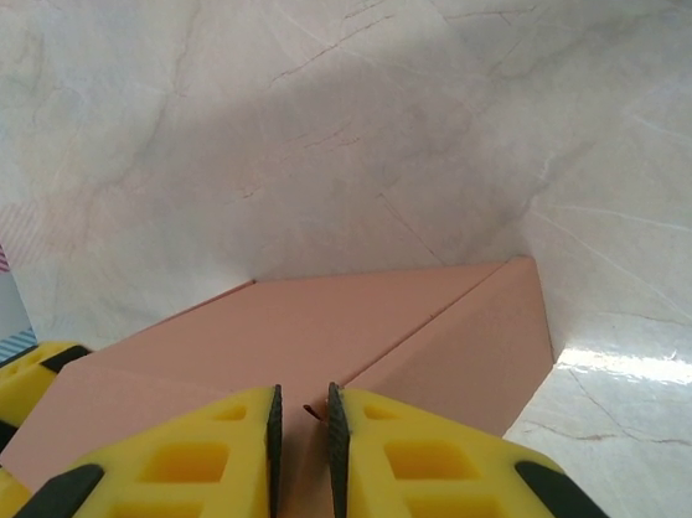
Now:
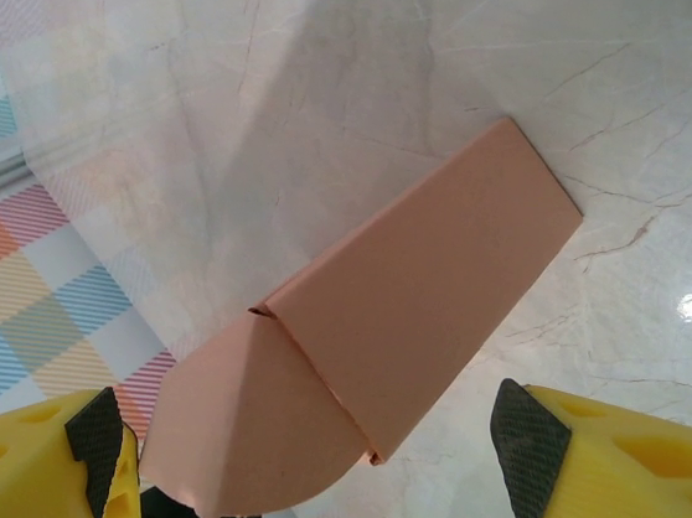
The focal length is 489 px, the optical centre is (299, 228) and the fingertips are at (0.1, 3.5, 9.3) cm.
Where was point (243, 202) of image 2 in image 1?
[202, 167]
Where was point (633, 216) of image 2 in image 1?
[598, 425]
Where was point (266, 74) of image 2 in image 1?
[325, 88]
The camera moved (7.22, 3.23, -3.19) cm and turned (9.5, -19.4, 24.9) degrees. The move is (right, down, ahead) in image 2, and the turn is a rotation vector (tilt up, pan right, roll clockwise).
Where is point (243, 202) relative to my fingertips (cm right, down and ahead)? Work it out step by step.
Same point in image 1: (202, 167)
Lens distortion: small
Corrected for the turn = (202, 167) rotated by (-9.5, 19.4, -24.9) degrees = (366, 257)
Parallax in x = 366 - 243 = 123 px
Pixels from centre = 366 - 299 = 67 px
Depth = (focal length * move right - pixels from centre * move ahead) / parallax = (489 * 7.22 - 67 * (-3.19)) / 123 = (3530.58 - (-213.73)) / 123 = 3744.31 / 123 = 30.4 cm
Right of the camera = (x - centre x) * depth / focal length = (243 - 299) * 30.4 / 489 = -3.5 cm
Down from the camera = (y - centre y) * depth / focal length = (202 - 228) * 30.4 / 489 = -1.6 cm
From the fingertips = (right, down, depth) - fingertips = (-3.5, -1.6, 30.4) - (0.1, 3.5, 9.3) = (-3.6, -5.1, 21.1) cm
Is that point where the fingertips would close? no
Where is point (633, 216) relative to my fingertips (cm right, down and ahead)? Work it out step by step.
Same point in image 1: (598, 425)
Lens distortion: small
Corrected for the turn = (598, 425) rotated by (-9.5, 19.4, -24.9) degrees = (1058, 359)
Parallax in x = 1058 - 633 = 425 px
Pixels from centre = 1058 - 299 = 759 px
Depth = (focal length * move right - pixels from centre * move ahead) / parallax = (489 * 7.22 - 759 * (-3.19)) / 425 = (3530.58 - (-2421.21)) / 425 = 5951.79 / 425 = 14.0 cm
Right of the camera = (x - centre x) * depth / focal length = (633 - 299) * 14.0 / 489 = 9.6 cm
Down from the camera = (y - centre y) * depth / focal length = (216 - 228) * 14.0 / 489 = -0.3 cm
From the fingertips = (right, down, depth) - fingertips = (9.6, -0.3, 14.0) - (0.1, 3.5, 9.3) = (9.5, -3.8, 4.7) cm
Is that point where the fingertips would close? no
